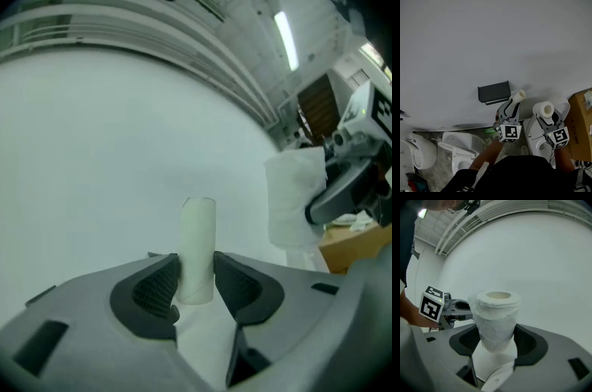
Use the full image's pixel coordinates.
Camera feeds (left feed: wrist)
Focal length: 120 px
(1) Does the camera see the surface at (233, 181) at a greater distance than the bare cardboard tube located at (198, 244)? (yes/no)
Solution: yes
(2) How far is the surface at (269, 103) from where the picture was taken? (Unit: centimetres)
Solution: That's 187.6 centimetres.
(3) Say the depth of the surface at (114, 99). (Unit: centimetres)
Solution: I'd estimate 27.1 centimetres.
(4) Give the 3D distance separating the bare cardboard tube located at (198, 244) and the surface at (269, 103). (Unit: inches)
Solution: It comes to 123.2 inches.
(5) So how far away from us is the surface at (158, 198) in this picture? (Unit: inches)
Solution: 9.4 inches or so.
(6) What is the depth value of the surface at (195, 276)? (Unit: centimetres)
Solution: The camera is 10.0 centimetres from the surface at (195, 276).
